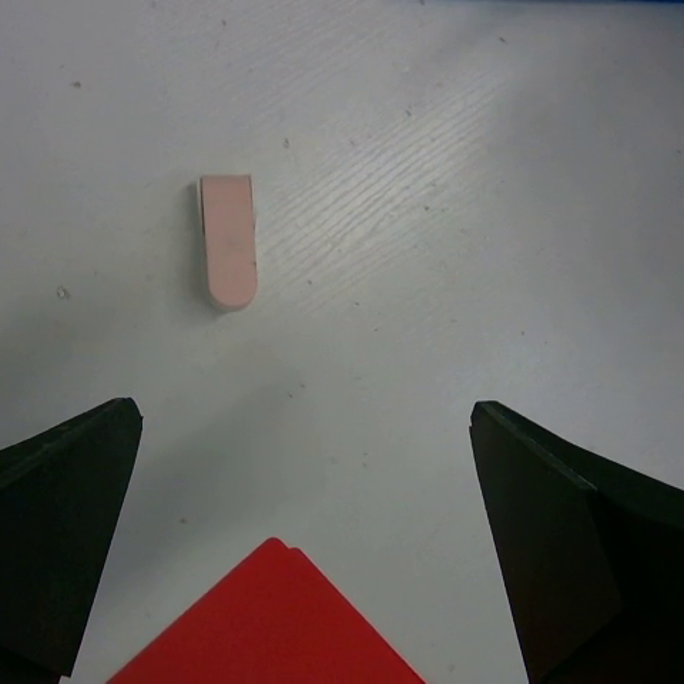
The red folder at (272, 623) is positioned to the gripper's left.
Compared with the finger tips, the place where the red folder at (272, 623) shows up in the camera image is lower.
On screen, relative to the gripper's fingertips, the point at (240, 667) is lower.
